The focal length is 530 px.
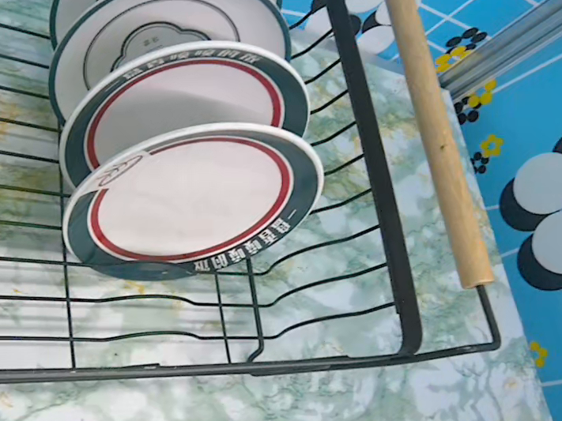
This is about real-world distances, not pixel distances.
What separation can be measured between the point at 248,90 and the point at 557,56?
2.026 feet

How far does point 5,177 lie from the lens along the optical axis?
1.222ft

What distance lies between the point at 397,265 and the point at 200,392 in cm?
17.4

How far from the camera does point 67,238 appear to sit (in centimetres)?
33.4

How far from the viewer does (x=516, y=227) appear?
2.804 feet

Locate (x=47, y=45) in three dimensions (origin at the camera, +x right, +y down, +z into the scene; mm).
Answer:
(-206, -137, 443)

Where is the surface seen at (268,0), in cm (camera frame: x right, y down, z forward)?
(-1.3, -12.6, 36.3)

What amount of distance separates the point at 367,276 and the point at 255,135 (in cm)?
32.5

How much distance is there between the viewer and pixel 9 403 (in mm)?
316

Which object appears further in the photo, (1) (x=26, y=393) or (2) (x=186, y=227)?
(2) (x=186, y=227)

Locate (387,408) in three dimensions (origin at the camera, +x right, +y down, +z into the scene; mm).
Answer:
(98, 184, 553)

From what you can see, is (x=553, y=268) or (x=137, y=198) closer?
(x=137, y=198)

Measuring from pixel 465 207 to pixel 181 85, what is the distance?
0.191 meters

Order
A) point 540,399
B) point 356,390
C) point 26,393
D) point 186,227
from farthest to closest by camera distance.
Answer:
1. point 540,399
2. point 356,390
3. point 186,227
4. point 26,393

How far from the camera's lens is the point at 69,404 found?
34.3cm

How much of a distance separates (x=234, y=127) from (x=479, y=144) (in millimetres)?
679

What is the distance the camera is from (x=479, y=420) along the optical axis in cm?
64.1

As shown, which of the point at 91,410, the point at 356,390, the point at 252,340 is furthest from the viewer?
the point at 356,390

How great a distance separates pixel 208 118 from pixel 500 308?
0.519 metres

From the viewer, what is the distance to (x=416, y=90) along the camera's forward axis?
1.315 feet

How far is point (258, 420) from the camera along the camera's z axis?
446 mm

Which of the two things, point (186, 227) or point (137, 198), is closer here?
point (137, 198)

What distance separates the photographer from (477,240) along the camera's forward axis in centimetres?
36.3
